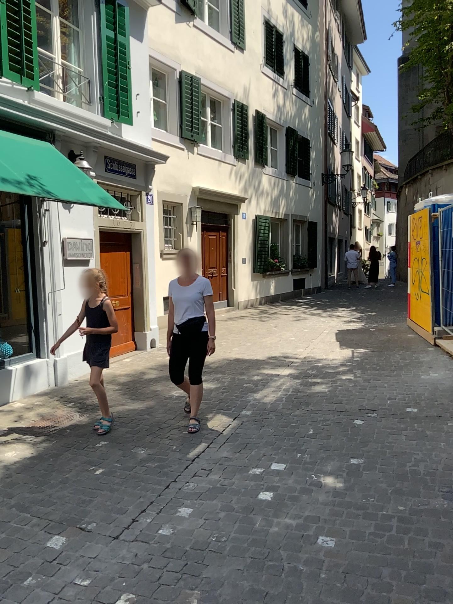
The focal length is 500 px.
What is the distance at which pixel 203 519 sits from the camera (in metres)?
2.98

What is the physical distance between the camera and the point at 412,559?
250cm

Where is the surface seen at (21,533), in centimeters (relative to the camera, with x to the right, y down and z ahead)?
(-118, 133, 288)

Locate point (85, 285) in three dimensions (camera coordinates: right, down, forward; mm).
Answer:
(-1275, -132, 4500)

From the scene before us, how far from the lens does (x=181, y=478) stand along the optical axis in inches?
139

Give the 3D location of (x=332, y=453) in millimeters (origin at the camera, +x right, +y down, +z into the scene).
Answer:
(800, 1162, 3826)

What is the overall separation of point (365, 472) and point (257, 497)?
0.81m

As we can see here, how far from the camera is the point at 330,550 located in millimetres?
2615

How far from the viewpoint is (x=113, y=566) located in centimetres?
258

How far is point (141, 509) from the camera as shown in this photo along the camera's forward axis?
3.12m

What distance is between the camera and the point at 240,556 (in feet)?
8.54

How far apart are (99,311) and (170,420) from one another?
4.00 feet

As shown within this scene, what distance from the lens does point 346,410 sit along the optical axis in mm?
4773

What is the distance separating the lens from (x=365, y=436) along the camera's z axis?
162 inches

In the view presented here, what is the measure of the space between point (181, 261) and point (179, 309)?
16.8 inches
